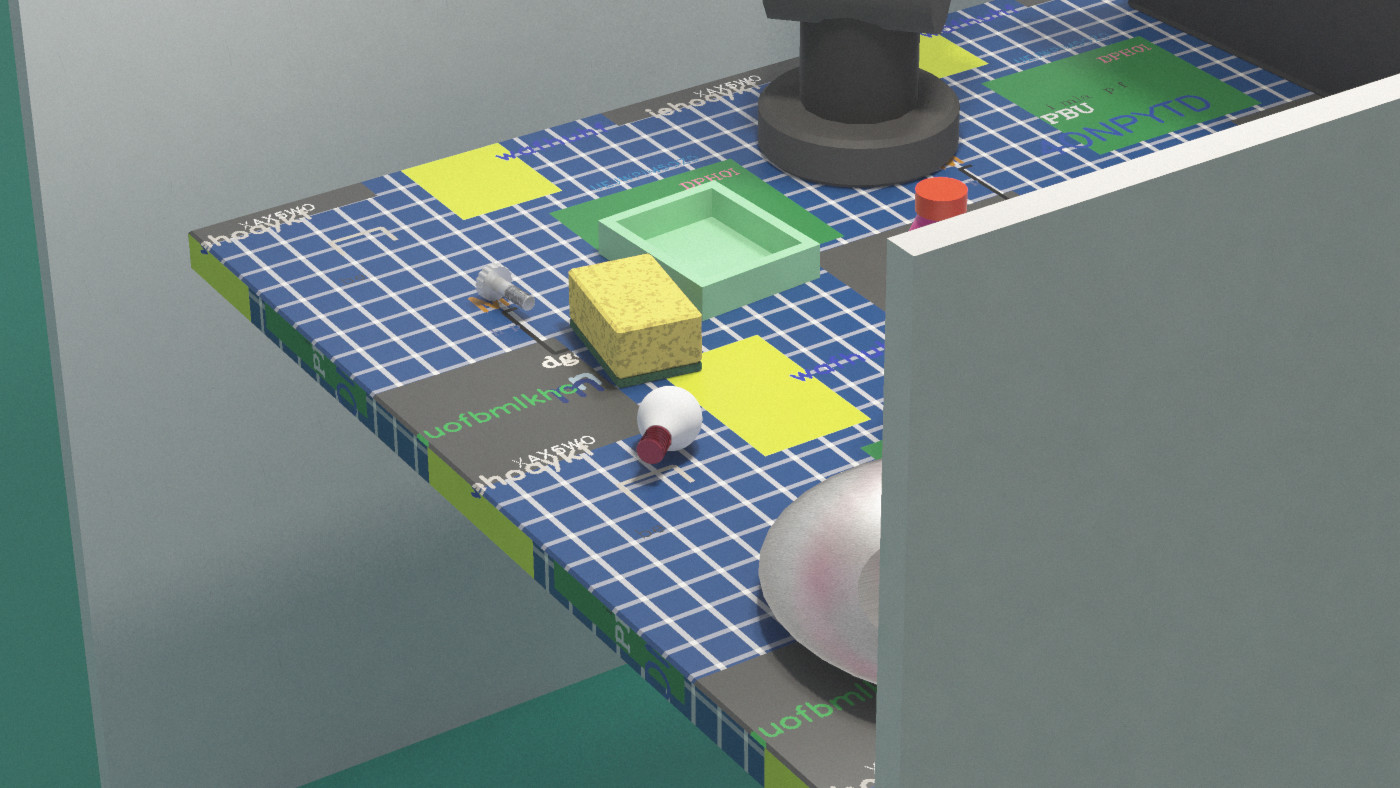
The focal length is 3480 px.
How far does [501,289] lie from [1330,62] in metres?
0.618

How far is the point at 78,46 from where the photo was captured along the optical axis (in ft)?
8.014

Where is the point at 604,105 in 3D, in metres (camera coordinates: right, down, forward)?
(-0.075, -0.226, 2.725)

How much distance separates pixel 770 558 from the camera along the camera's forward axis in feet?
6.248

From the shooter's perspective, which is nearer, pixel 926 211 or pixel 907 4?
pixel 926 211

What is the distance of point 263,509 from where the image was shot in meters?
2.711

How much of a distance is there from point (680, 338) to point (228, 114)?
0.576 metres

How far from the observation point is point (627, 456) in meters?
2.032

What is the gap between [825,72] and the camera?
2.317 meters

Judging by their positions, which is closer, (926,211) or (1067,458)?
(1067,458)

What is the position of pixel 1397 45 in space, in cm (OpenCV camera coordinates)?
(46.0, -23.0, 229.0)

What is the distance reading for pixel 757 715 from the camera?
181.0 centimetres

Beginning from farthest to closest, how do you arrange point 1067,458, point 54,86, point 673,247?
point 54,86, point 673,247, point 1067,458

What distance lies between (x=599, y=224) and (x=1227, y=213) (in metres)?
0.696

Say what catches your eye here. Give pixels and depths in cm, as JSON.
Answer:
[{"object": "bulb", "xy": [667, 422], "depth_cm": 201.0}, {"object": "tray", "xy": [714, 247], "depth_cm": 224.7}]

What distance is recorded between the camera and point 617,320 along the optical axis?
2.088m

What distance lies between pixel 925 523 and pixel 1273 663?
0.917ft

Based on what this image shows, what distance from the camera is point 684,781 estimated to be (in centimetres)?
285.7
